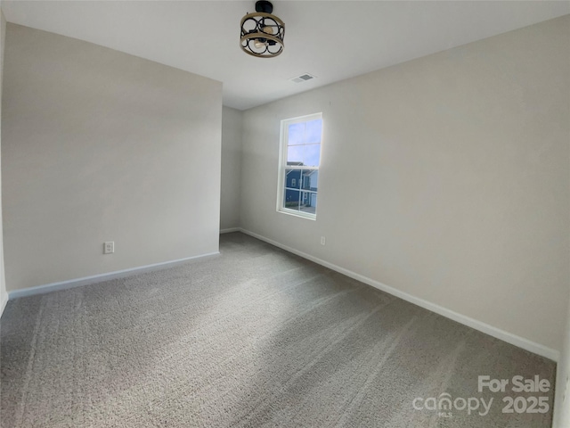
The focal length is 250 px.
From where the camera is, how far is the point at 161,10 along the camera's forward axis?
2.01 m

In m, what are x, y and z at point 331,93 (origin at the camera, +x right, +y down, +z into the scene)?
(0.63, -1.62, 3.39)

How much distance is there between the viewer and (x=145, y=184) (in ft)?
10.0

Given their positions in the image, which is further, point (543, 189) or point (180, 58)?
point (180, 58)

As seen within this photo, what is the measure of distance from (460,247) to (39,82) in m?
4.23

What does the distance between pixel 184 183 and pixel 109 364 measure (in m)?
2.23

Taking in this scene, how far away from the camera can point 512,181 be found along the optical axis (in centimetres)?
204

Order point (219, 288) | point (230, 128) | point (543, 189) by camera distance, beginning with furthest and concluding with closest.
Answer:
point (230, 128) → point (219, 288) → point (543, 189)

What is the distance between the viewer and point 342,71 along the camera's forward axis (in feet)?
9.78

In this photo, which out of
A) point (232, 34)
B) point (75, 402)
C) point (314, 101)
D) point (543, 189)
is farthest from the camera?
point (314, 101)

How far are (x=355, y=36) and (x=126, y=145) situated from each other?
2639 mm

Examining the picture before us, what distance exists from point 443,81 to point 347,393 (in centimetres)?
274

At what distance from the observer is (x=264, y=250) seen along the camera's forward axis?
14.0 feet

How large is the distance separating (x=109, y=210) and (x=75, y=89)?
1259 millimetres

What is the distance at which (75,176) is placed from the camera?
8.56ft

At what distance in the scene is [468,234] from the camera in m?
2.29

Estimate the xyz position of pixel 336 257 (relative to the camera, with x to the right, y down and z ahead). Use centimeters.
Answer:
(71, 60, 350)

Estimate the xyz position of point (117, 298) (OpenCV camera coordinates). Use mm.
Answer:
(-1676, 840, 2520)

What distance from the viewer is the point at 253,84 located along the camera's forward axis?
3592mm

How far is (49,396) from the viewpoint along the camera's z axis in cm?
142

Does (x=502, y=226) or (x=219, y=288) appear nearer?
(x=502, y=226)

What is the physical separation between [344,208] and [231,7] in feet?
7.82
